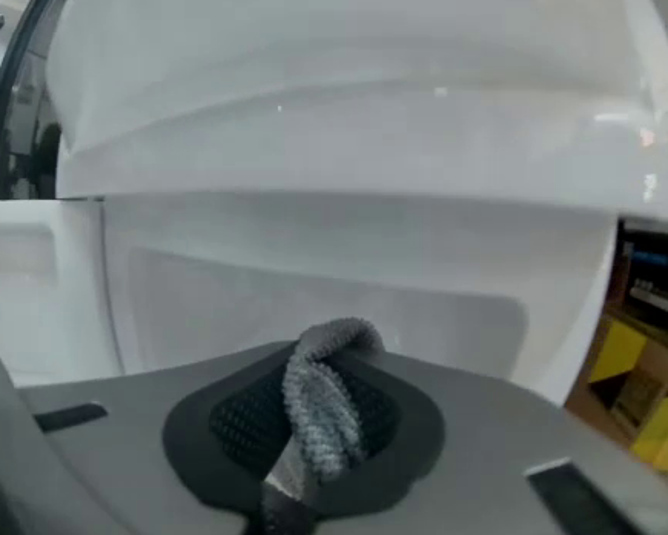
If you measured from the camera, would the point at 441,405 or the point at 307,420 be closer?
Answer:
point at 441,405
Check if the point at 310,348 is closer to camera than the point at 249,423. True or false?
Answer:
False
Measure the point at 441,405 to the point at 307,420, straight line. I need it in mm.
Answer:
49
